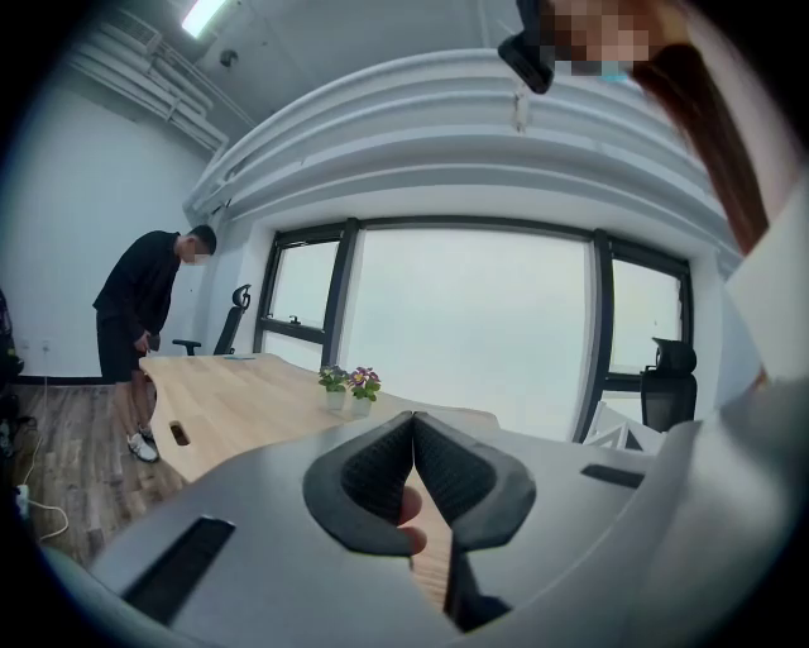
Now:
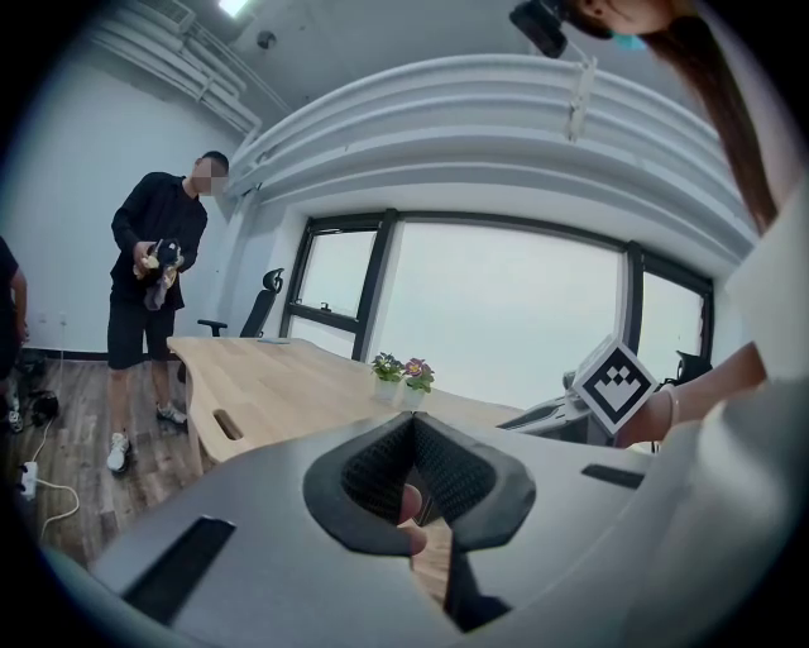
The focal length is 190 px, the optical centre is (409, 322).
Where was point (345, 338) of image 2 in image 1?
[314, 350]
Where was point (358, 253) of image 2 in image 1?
[323, 264]
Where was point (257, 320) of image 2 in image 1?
[227, 337]
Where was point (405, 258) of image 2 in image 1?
[367, 266]
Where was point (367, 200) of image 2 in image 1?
[327, 211]
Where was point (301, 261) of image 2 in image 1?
[270, 275]
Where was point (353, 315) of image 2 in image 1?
[320, 327]
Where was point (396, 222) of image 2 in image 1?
[357, 230]
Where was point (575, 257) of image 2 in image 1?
[538, 251]
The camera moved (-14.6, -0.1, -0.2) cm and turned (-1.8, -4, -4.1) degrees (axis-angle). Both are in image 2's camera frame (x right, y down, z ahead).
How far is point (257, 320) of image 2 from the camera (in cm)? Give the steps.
In image 1: (227, 337)
Lens distortion: too large to triangulate
Depth: about 114.1 cm
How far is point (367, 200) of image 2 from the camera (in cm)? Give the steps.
In image 1: (327, 211)
Lens distortion: too large to triangulate
Depth: about 120.8 cm
